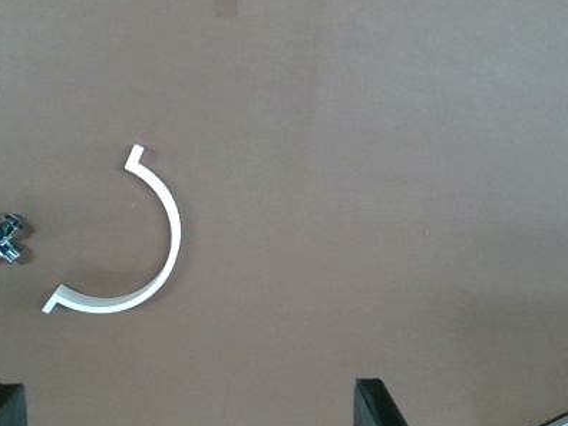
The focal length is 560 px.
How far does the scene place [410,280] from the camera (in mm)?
610

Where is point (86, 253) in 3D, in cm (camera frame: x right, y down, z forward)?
(-20.5, 4.2, 56.2)

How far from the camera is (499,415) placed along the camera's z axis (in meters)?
0.649

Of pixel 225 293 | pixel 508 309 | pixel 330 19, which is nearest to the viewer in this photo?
pixel 330 19

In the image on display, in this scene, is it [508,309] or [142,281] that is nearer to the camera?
[142,281]

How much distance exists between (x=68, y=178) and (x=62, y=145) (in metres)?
0.034

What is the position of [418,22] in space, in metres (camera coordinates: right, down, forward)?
(0.134, -0.192, 0.564)

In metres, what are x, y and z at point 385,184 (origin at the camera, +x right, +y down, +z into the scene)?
(0.103, -0.030, 0.589)

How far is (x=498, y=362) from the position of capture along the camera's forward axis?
25.12 inches

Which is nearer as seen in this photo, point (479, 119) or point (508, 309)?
point (479, 119)

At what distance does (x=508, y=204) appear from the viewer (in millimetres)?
608

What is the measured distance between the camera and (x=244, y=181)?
570mm

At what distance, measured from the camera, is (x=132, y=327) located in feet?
1.909

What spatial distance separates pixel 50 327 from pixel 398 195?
0.390 meters

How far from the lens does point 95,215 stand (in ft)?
1.828

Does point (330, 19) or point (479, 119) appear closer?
point (330, 19)

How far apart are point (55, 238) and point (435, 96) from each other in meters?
0.417

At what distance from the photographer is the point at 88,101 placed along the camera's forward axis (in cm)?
53.6

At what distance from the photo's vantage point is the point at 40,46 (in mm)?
522

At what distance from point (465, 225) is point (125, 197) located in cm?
35.6

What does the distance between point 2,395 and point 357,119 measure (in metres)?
0.481

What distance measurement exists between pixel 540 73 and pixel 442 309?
26.4 cm

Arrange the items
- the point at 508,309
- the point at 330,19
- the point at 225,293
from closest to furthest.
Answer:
the point at 330,19 < the point at 225,293 < the point at 508,309
